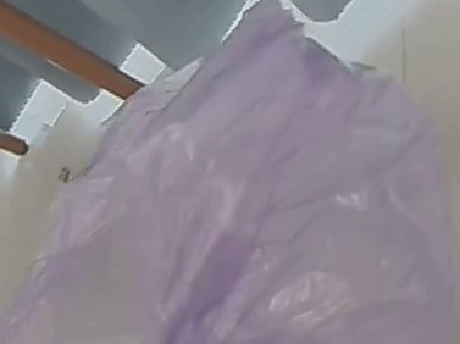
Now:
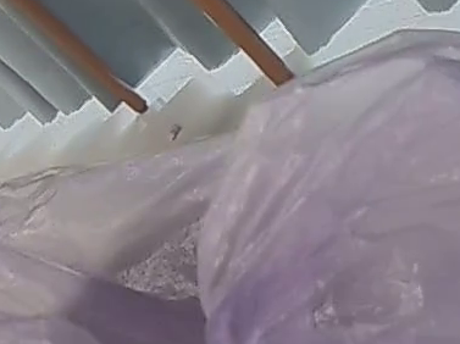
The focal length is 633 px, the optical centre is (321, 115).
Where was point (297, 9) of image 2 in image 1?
[160, 32]
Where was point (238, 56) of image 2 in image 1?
[101, 94]
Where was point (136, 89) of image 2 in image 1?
[10, 131]
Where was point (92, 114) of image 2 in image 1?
out of view
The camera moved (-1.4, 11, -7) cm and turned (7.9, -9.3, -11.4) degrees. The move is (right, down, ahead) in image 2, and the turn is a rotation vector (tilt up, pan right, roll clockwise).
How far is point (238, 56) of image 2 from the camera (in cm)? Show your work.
Same point in image 1: (101, 94)
Lens distortion: too large to triangulate
Depth ≈ 85.5 cm
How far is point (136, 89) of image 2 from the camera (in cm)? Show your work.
Same point in image 1: (10, 131)
Lens distortion: too large to triangulate
Depth ≈ 97.1 cm
